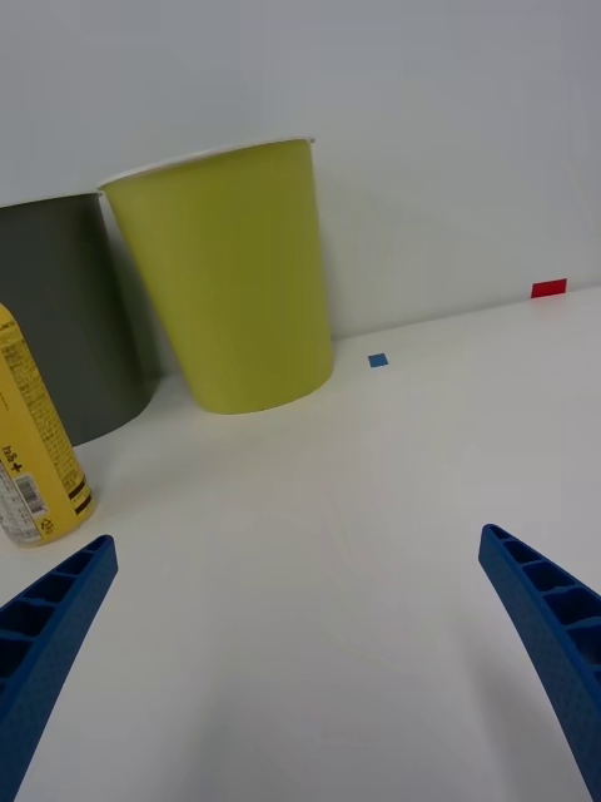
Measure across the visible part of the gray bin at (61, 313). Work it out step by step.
Physical size ≈ 22.7 cm
Edges: (28, 203), (132, 419)
Size in pixels = sqrt((132 - 28)^2 + (419 - 203)^2) = 240 px
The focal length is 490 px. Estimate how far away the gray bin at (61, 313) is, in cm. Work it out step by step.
Depth = focal length * physical size / size in pixels = 490 * 22.7 / 240 = 46.3 cm
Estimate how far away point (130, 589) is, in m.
0.286
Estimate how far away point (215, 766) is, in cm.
18.7
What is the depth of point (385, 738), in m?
0.184
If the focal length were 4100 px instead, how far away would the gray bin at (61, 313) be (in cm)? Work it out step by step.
Depth = focal length * physical size / size in pixels = 4100 * 22.7 / 240 = 387.8 cm
